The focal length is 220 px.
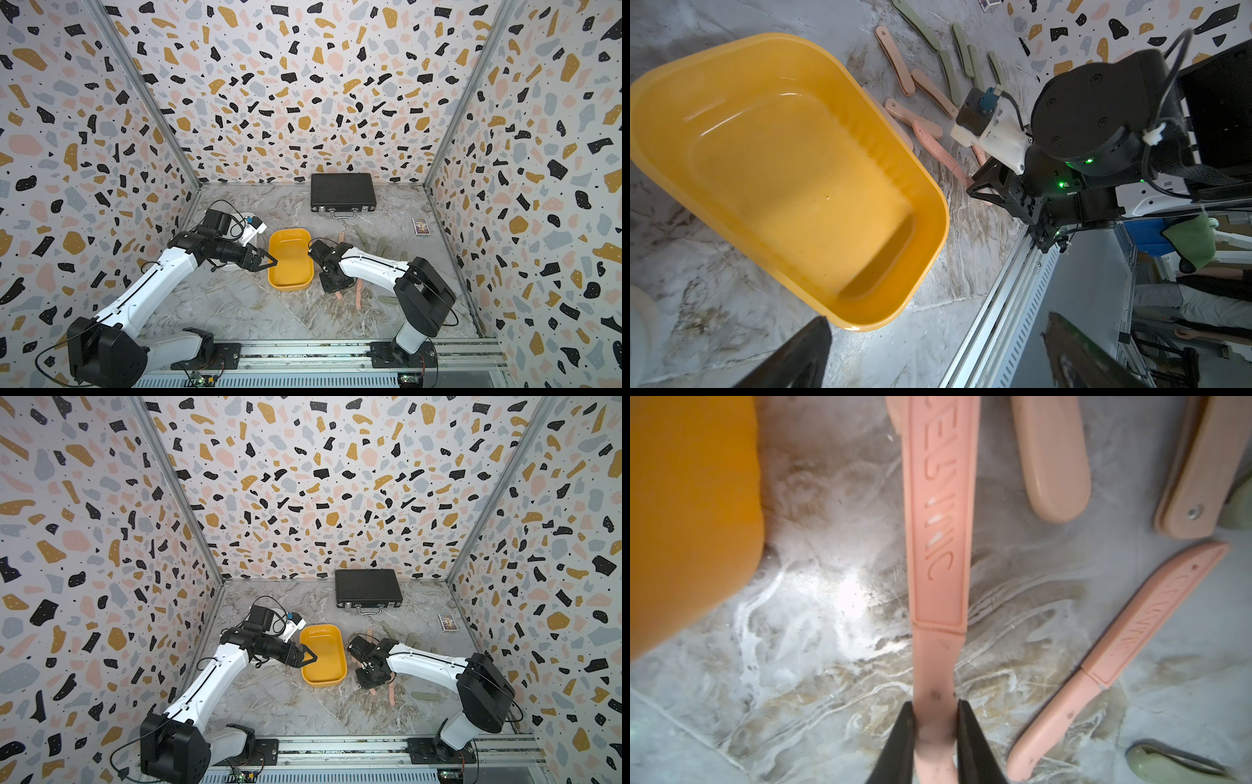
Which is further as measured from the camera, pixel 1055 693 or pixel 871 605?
pixel 1055 693

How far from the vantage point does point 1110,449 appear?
0.091m

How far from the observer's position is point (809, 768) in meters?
0.154

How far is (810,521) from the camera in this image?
0.318 feet

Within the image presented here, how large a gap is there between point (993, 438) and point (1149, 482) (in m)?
0.073

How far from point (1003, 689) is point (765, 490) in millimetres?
155

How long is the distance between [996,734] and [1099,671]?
75 mm

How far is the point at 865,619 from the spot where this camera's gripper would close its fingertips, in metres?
0.056

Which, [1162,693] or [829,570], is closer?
[829,570]

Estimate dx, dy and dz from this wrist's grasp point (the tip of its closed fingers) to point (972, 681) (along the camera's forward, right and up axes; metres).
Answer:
(0.036, 0.021, -0.001)

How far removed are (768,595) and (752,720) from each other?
86 millimetres

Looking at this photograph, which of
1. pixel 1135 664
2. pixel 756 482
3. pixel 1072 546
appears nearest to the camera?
pixel 756 482

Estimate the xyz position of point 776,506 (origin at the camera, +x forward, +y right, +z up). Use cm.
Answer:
(9.4, -6.9, 3.3)

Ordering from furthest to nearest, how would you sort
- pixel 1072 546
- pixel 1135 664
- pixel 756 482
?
1. pixel 1135 664
2. pixel 1072 546
3. pixel 756 482

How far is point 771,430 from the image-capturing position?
0.084 m

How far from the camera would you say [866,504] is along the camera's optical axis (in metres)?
0.095

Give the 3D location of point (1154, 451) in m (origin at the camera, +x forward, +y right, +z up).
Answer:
(0.092, 0.092, 0.054)

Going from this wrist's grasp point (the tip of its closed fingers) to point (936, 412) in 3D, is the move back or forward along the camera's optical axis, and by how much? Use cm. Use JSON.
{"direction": "back", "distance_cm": 4.5}

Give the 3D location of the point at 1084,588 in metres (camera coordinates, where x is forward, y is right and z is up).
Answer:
(0.112, 0.076, 0.000)

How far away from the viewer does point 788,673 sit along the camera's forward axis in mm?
125

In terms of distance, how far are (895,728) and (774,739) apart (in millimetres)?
123

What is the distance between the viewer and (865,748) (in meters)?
0.148

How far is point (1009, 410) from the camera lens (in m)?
0.086

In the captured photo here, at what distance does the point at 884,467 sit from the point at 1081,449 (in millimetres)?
77

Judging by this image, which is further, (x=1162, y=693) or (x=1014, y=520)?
(x=1162, y=693)

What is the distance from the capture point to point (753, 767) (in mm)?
152

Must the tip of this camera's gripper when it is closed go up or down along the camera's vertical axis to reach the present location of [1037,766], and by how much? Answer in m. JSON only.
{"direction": "down", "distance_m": 0.072}
